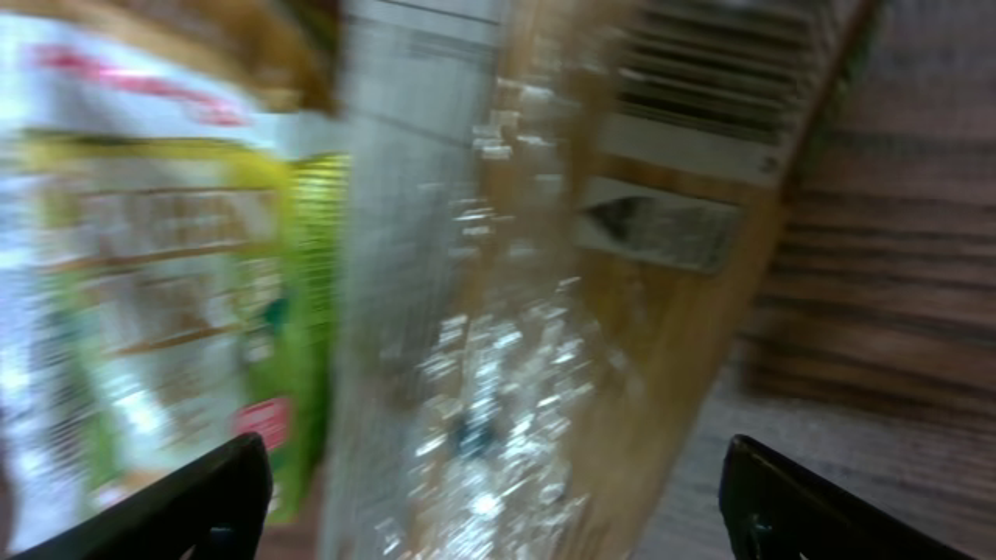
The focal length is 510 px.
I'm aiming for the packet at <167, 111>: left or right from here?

left

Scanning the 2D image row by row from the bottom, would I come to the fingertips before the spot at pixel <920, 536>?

no

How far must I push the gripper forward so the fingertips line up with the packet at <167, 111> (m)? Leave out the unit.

0.028

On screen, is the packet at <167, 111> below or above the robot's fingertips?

above

